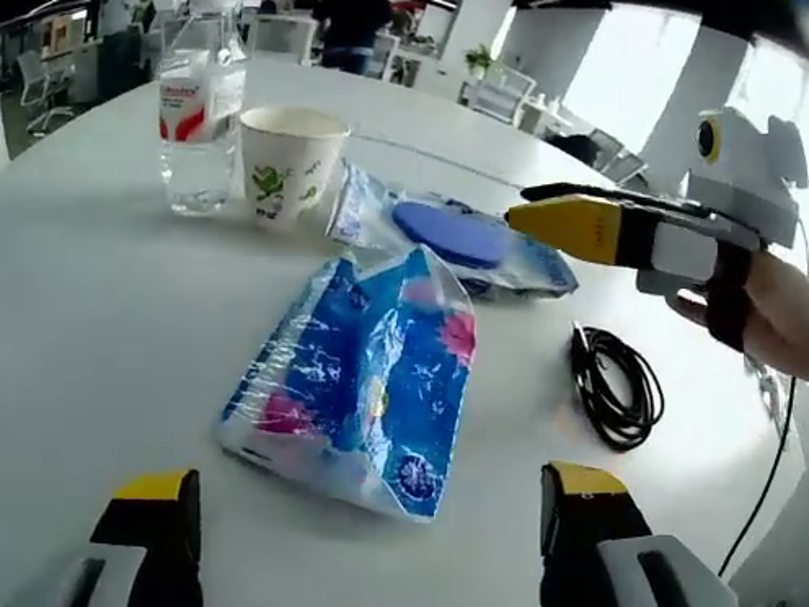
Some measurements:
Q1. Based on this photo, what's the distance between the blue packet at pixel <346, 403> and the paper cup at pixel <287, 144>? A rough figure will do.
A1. 15 cm

